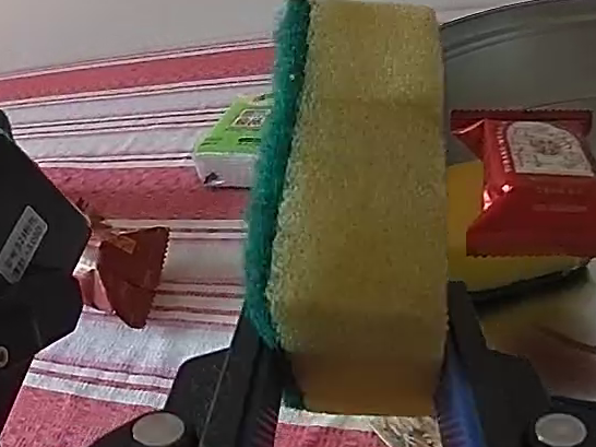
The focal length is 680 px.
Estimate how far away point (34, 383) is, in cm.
25.0
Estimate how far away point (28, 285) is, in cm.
14.8
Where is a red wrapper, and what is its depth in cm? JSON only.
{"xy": [547, 201], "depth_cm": 21.5}
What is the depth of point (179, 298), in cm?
28.4
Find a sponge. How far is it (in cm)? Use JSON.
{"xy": [346, 215], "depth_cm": 10.1}
